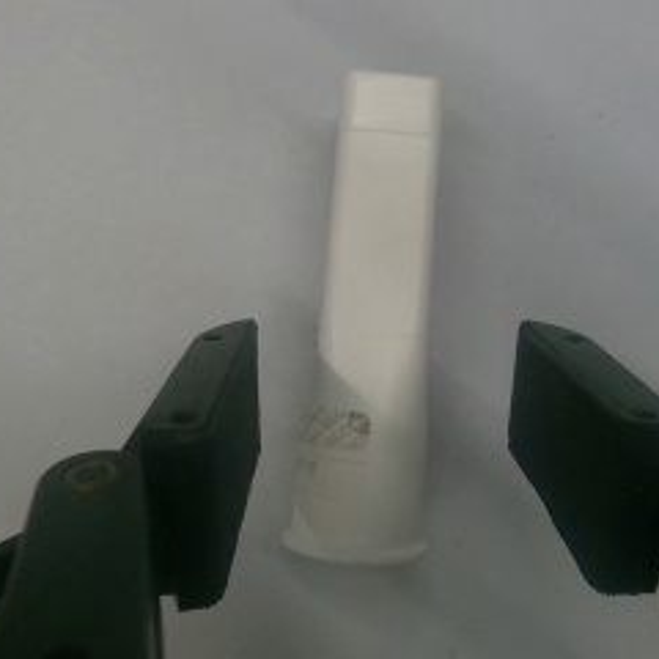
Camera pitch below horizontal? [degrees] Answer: 86 degrees
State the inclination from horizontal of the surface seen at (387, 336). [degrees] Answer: 4 degrees
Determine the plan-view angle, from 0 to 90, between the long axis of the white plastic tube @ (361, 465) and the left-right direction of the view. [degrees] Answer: 87 degrees
